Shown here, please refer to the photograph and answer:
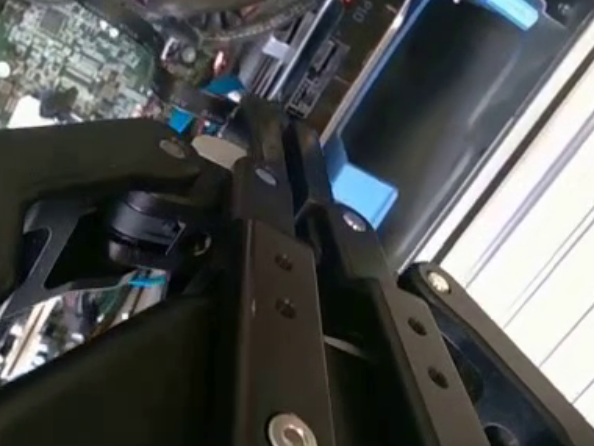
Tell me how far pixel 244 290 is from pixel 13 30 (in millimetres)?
290

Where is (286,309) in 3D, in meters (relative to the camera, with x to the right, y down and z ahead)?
(-0.002, 0.012, 0.089)

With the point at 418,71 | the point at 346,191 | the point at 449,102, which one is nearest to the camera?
the point at 346,191

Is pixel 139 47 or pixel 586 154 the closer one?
pixel 139 47

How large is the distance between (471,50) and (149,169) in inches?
7.56

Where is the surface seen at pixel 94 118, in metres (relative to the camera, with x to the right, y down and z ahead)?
(-0.112, -0.058, 0.332)

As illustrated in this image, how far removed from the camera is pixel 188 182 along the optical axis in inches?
4.39

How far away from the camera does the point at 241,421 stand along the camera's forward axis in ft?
0.222

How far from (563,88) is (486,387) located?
113 mm

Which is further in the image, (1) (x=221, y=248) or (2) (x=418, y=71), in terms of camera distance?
(2) (x=418, y=71)

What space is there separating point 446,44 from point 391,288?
20.6 cm

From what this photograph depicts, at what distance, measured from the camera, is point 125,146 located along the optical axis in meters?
0.105

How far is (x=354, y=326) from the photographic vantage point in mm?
106

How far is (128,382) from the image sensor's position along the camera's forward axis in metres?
0.074

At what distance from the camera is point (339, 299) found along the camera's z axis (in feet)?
0.369

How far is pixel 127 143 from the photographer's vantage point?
106 mm

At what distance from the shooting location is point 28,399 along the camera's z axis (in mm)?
65

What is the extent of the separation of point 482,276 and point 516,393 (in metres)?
0.307

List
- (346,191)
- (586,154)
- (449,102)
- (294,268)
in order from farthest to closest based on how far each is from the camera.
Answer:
1. (586,154)
2. (449,102)
3. (346,191)
4. (294,268)

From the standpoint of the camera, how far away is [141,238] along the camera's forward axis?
10.9 cm

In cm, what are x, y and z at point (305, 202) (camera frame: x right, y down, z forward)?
(0.2, -0.5, 13.4)

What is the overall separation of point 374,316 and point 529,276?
1.082 feet

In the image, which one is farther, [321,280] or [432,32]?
[432,32]
